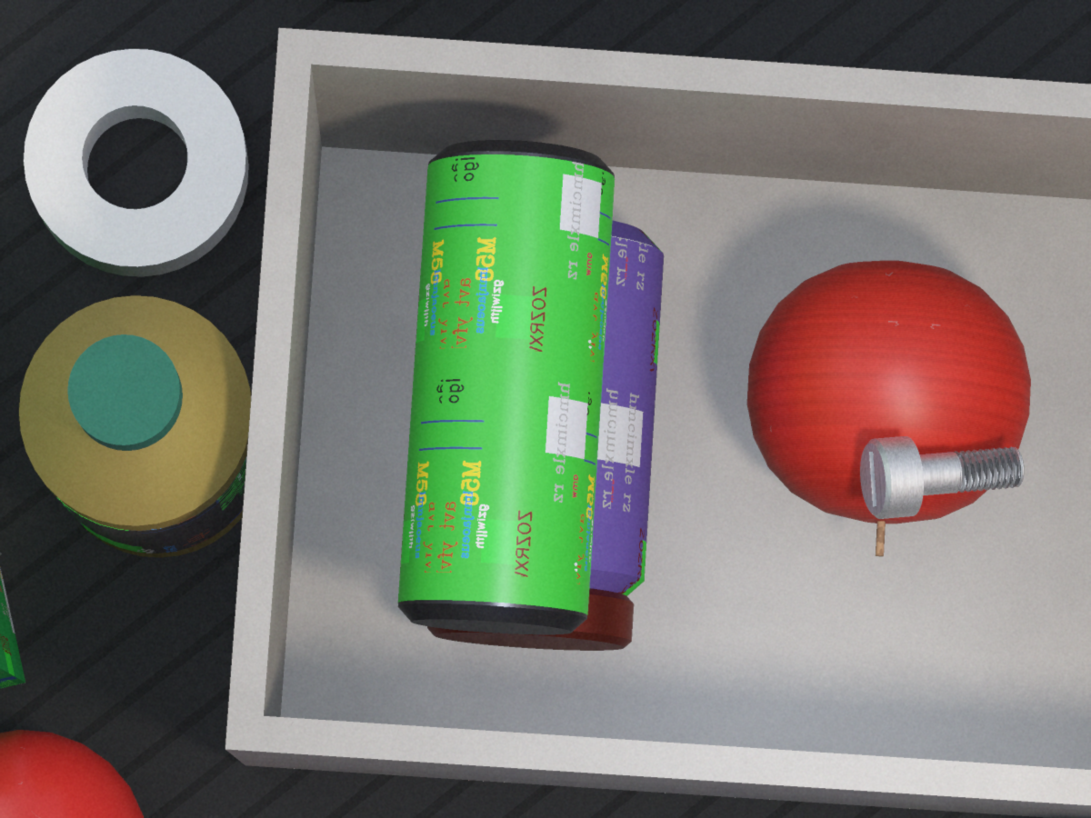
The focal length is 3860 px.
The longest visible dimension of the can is five inches.
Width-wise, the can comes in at two inches.
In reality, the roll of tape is three inches wide.
